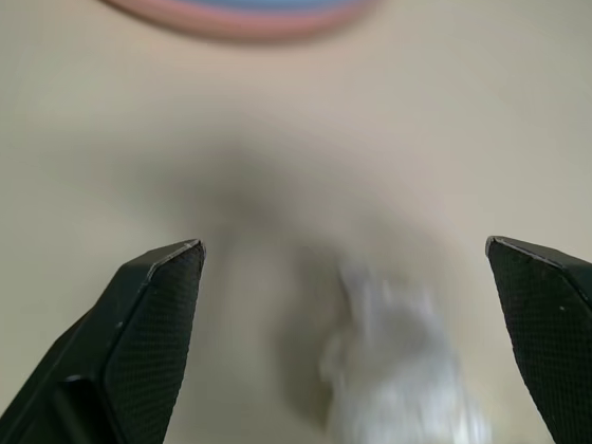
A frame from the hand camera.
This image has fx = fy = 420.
The actual distance between the surface at (x=160, y=298) and the surface at (x=263, y=391) is close to 5.9cm.
The vector from the surface at (x=300, y=297) to the surface at (x=403, y=423) has a length of 5.0cm.
The depth of the surface at (x=403, y=423) is 12.0cm.
From where the picture was taken, the surface at (x=311, y=395) is about 12.2cm away.
The surface at (x=263, y=391) has a depth from the camera of 11.9cm.
Straight-line distance, the surface at (x=311, y=395) to the surface at (x=150, y=427): 6.3cm.
Of the surface at (x=271, y=365) and the surface at (x=160, y=298), the camera is farther from the surface at (x=271, y=365).
